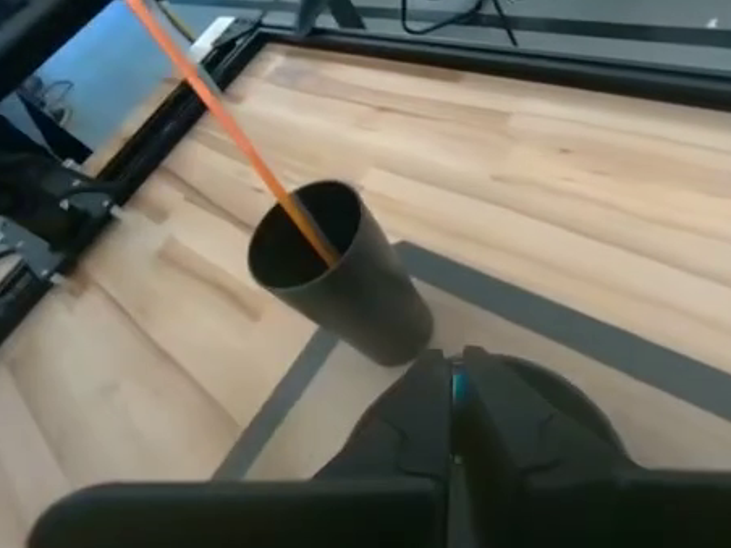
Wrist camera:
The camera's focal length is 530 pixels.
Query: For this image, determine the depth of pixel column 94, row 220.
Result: 67.0 centimeters
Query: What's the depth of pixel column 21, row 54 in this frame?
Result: 86.1 centimeters
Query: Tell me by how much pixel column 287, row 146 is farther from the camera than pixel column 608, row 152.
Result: 19.8 centimeters
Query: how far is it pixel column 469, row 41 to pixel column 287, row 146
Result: 22.2 centimeters
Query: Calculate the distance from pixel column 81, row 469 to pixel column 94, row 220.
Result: 31.8 centimeters
